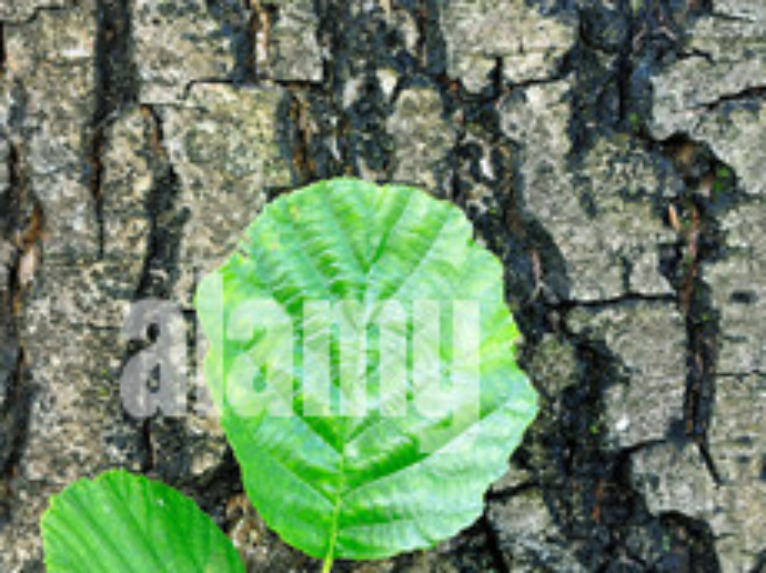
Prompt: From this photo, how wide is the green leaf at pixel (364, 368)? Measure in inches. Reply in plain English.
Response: The green leaf at pixel (364, 368) is roughly 2.2in across.

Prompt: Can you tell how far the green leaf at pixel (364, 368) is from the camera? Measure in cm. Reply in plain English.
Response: In camera coordinates, the green leaf at pixel (364, 368) has a depth of 36.4cm.

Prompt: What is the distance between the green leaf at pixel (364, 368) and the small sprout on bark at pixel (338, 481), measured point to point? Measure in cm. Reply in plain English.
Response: The distance separating the green leaf at pixel (364, 368) and the small sprout on bark at pixel (338, 481) is roughly 2.1cm.

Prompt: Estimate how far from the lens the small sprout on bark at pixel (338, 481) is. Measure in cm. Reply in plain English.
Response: The small sprout on bark at pixel (338, 481) appears at a camera distance of 36.6cm.

